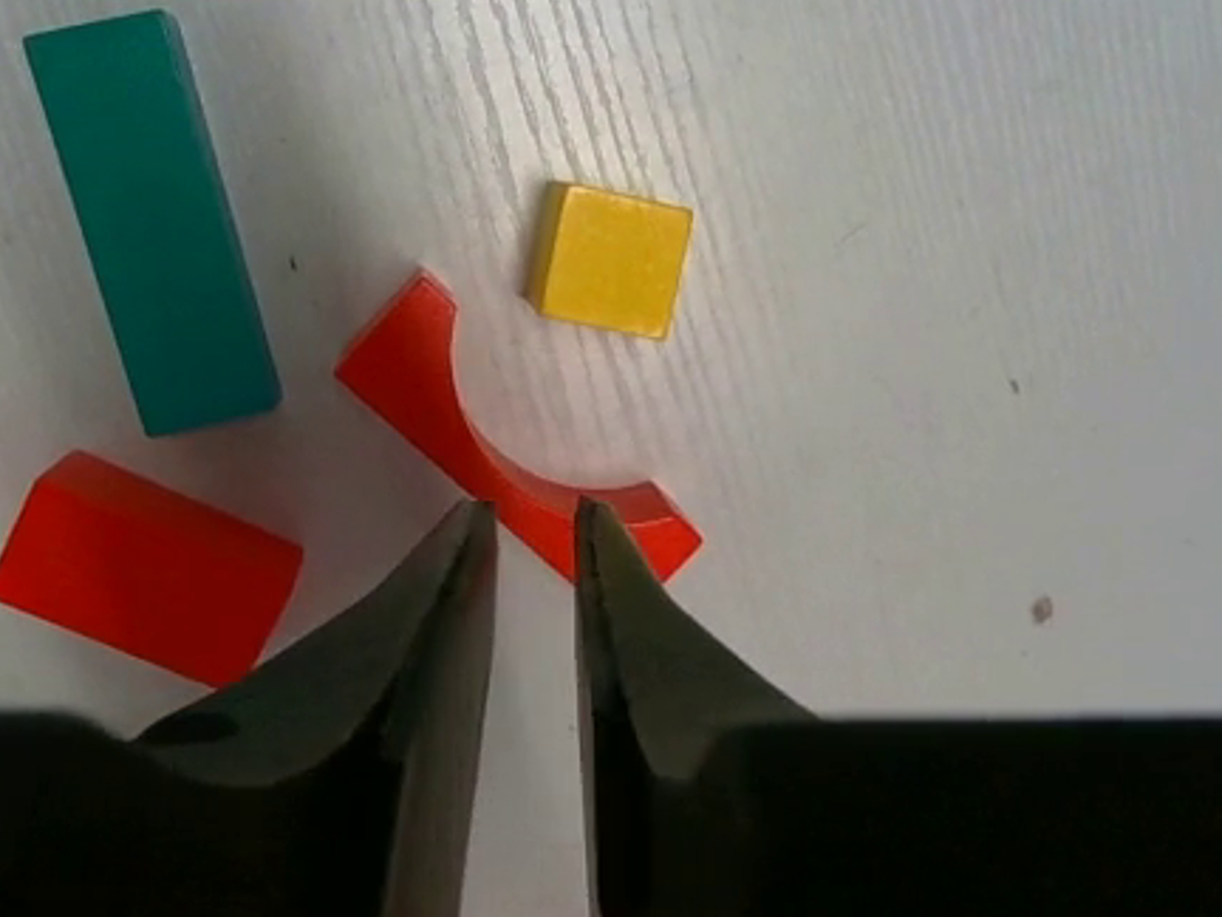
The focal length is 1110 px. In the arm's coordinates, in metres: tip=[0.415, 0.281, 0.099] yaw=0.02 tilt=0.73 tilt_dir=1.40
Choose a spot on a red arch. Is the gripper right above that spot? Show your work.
Red arch: at (422, 383)
Spot straight below the gripper: (485, 415)
Gap right in the image ≈ -0.013 m
Gap up in the image ≈ 0.008 m
Image right, in the arm's axes = (cos(yaw), sin(yaw)) = (cos(0.02), sin(0.02)) = (1.000, 0.020)
Image up, in the arm's axes = (-sin(yaw), cos(yaw)) = (-0.020, 1.000)
Move = gap right × image right + gap up × image up = -0.013 × (1.000, 0.020) + 0.008 × (-0.020, 1.000) = (-0.013, 0.008) m
Target = tip + move = (0.415, 0.281) + (-0.013, 0.008) = (0.402, 0.289) m
Length of the move = √((-0.013)² + 0.008²) = 0.015 m
Lined up (within 0.02 m)? 0.015 < 0.02, so yes
